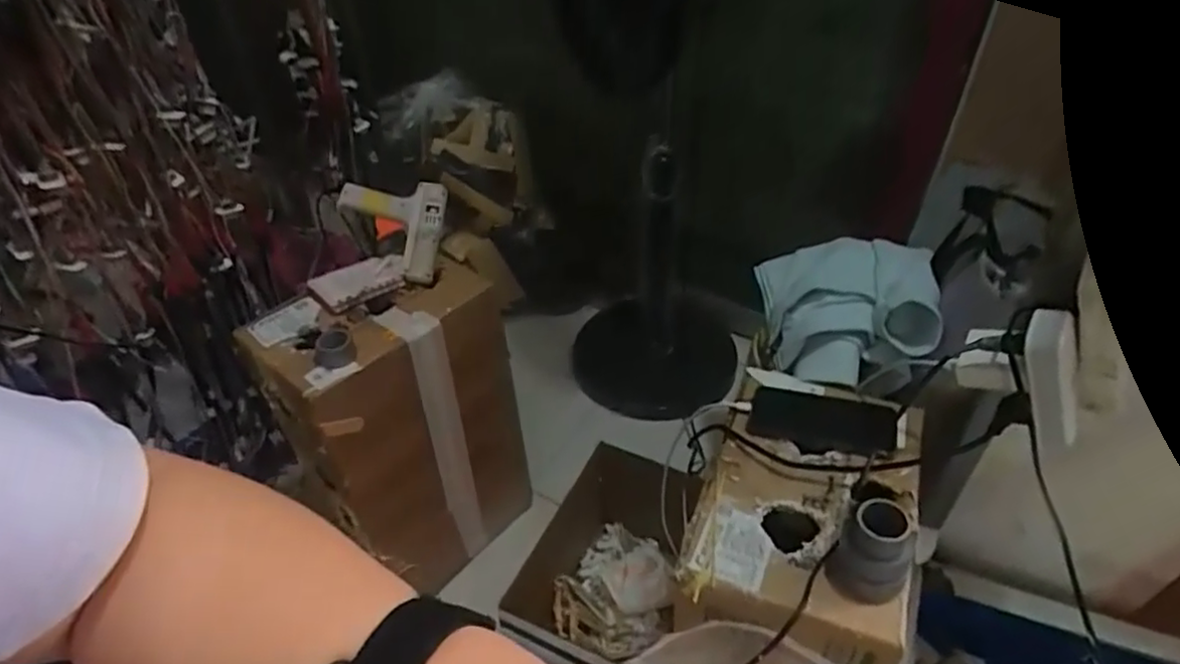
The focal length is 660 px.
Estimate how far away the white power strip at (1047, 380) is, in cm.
61.5
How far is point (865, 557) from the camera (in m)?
0.568
